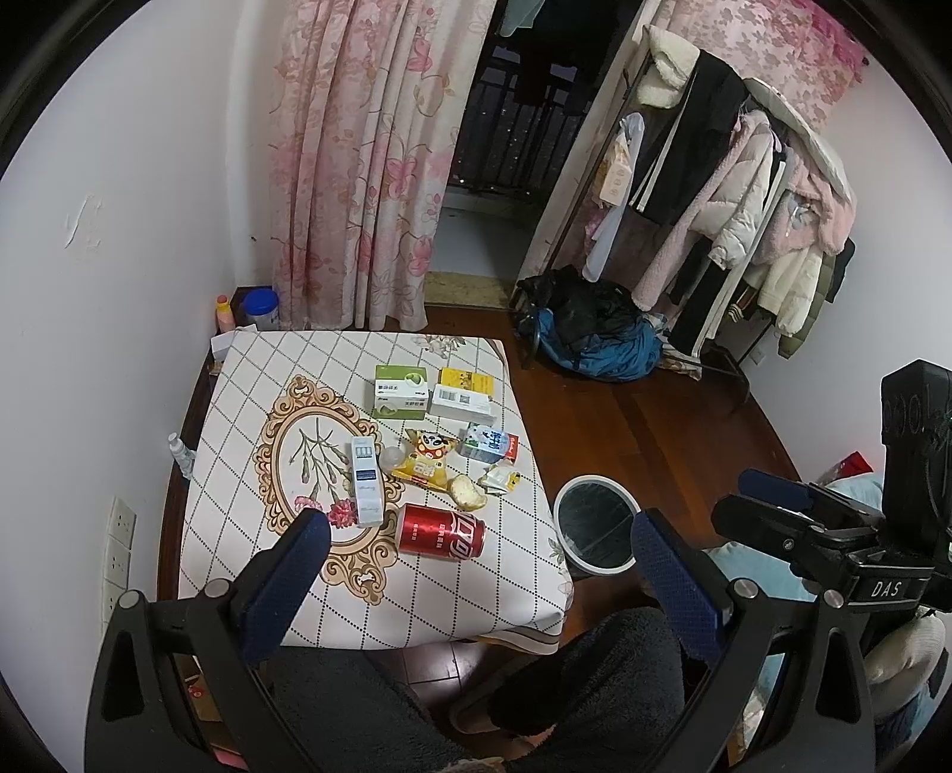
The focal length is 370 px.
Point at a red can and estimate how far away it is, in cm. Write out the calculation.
Position in the image: (454, 535)
Edge pixels: (397, 526), (484, 540)
Apparent span = sqrt((484 - 397)^2 + (540 - 526)^2) = 88 px
True span ≈ 11.0 cm
Distance = focal length * true span / apparent span = 370 * 11.0 / 88 = 46.2 cm
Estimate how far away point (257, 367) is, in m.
0.577
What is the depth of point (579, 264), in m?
1.395
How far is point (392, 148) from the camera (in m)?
0.867
